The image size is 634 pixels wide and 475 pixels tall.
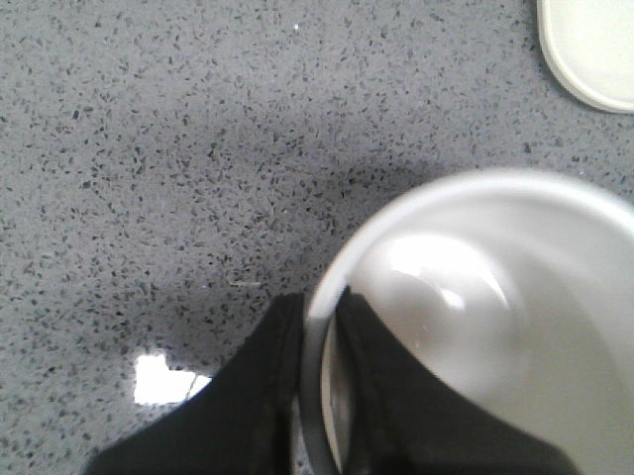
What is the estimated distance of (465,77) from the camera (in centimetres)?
20.2

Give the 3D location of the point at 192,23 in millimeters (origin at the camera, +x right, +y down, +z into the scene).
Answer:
(-51, -78, 199)

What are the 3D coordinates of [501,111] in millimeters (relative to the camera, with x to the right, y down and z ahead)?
(76, -43, 201)

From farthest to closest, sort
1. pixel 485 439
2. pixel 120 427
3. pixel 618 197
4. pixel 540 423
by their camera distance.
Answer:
pixel 618 197 > pixel 120 427 > pixel 540 423 > pixel 485 439

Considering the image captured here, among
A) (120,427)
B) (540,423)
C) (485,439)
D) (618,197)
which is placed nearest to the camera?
(485,439)

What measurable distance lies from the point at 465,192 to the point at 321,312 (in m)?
0.04

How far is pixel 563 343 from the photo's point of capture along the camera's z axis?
150 millimetres

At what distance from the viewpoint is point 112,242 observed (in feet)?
0.61

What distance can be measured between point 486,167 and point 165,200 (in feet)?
0.42

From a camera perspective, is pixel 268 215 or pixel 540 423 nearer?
pixel 540 423

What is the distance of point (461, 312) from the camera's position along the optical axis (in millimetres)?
170

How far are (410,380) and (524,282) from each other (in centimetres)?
9.6

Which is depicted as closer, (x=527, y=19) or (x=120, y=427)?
(x=120, y=427)

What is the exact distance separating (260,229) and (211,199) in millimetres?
22

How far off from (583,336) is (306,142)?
117mm

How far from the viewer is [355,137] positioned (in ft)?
0.65

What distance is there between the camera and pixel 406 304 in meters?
0.17

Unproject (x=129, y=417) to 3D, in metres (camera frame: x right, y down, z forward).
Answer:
(-0.069, 0.074, 0.180)

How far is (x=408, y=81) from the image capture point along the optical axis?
20.0 cm

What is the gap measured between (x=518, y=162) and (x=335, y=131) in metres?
0.08

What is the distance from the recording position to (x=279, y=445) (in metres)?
0.07

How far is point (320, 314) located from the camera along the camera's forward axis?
0.11 m

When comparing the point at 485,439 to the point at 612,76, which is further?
the point at 612,76
